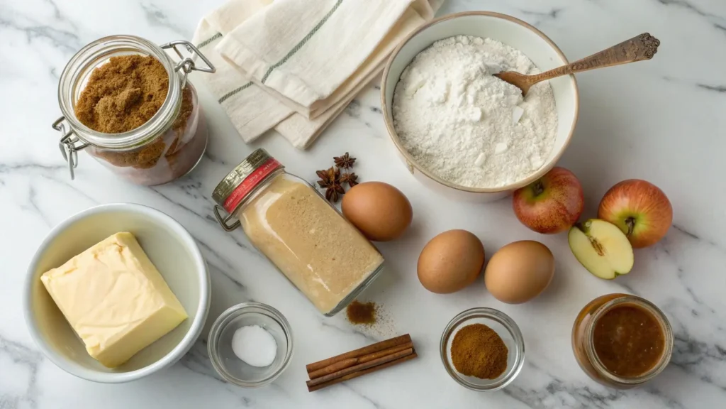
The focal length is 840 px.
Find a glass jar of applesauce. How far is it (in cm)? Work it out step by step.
Pixel: (298, 232)
Edge pixels: (230, 172), (363, 289)
Apparent size = √((363 - 230)² + (289 - 172)²) = 177 px
Actual size ≈ 14.0 cm
Depth = focal length × actual size / apparent size = 840 × 14.0 / 177 = 66.4 cm
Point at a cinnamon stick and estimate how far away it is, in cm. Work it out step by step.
Pixel: (360, 373)
Edge pixels: (308, 389), (417, 356)
Apparent size = √((417 - 308)² + (389 - 356)²) = 114 px
Actual size ≈ 9.2 cm
Depth = focal length × actual size / apparent size = 840 × 9.2 / 114 = 67.8 cm
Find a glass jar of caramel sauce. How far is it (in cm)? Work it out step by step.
Pixel: (622, 341)
Edge pixels: (572, 330), (672, 350)
Apparent size = √((672 - 572)² + (350 - 330)²) = 102 px
Actual size ≈ 8.0 cm
Depth = focal length × actual size / apparent size = 840 × 8.0 / 102 = 65.9 cm
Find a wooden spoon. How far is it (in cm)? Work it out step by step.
Pixel: (593, 62)
Edge pixels: (496, 77), (659, 42)
Apparent size = √((659 - 496)² + (77 - 42)²) = 167 px
Actual size ≈ 12.4 cm
Depth = focal length × actual size / apparent size = 840 × 12.4 / 167 = 62.4 cm
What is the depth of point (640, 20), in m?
0.722
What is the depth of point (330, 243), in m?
0.661
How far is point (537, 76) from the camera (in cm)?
65.2
